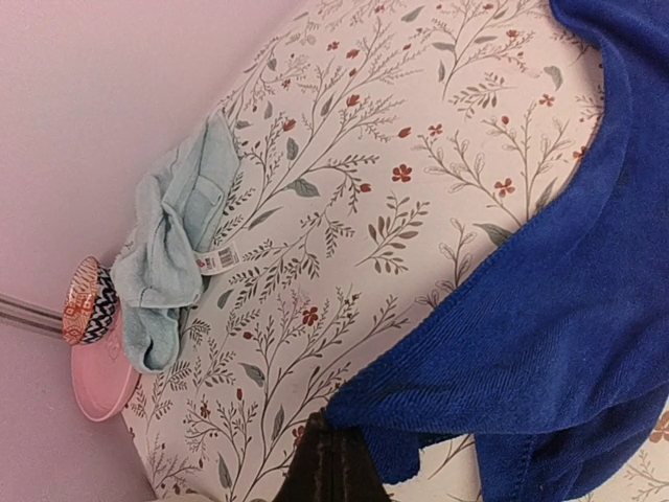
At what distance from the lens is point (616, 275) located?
0.158 meters

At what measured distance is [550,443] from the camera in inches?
5.64

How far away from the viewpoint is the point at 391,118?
0.947ft

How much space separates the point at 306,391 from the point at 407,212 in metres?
0.148

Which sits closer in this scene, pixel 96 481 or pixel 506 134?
pixel 506 134

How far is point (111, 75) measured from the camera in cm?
36.2

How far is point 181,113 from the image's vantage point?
45.5 cm

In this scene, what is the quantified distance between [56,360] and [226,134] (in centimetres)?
41.7

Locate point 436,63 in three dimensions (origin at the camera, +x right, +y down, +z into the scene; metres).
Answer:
(0.095, -0.165, 0.285)

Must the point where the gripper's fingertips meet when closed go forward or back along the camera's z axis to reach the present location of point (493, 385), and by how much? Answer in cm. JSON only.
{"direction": "forward", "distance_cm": 5.2}

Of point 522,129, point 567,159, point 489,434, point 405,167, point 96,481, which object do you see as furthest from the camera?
point 96,481

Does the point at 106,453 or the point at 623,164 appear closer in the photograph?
the point at 623,164

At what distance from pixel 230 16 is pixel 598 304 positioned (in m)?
0.530

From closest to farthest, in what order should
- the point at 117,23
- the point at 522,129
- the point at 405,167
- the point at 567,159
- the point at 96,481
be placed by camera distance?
the point at 567,159
the point at 522,129
the point at 405,167
the point at 96,481
the point at 117,23

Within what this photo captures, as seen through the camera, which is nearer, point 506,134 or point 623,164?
point 623,164

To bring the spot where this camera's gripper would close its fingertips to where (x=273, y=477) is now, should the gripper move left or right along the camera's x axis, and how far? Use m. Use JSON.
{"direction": "left", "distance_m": 0.044}

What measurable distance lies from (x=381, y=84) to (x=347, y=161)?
0.287 feet

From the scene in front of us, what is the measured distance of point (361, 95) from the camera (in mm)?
317

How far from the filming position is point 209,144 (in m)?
0.415

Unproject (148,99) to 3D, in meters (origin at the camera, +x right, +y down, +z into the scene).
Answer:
(-0.248, -0.198, 0.414)

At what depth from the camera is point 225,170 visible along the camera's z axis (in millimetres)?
377

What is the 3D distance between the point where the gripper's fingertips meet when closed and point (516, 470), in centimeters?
13.0

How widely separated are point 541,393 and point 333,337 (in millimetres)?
145

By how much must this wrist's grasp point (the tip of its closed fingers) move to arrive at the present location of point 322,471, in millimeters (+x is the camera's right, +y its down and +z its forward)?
(-2, -4, -28)

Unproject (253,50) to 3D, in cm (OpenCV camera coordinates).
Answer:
(-11.6, -29.1, 46.9)

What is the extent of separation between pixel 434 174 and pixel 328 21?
0.947 feet

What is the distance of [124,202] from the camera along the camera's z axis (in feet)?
1.515
